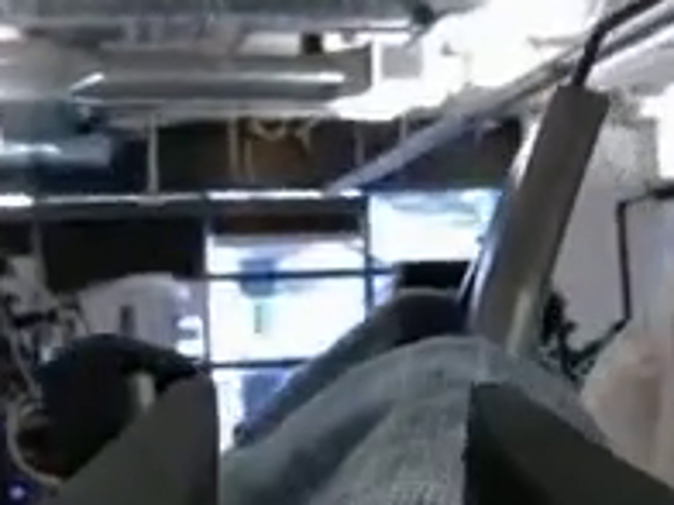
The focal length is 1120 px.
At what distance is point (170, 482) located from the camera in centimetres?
8.0

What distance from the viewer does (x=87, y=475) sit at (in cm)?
8.1

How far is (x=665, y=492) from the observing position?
0.270 ft

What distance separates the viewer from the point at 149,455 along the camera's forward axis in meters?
0.085

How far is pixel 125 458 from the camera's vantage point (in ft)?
0.277

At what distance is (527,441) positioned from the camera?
0.092 meters

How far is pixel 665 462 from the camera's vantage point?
363 millimetres
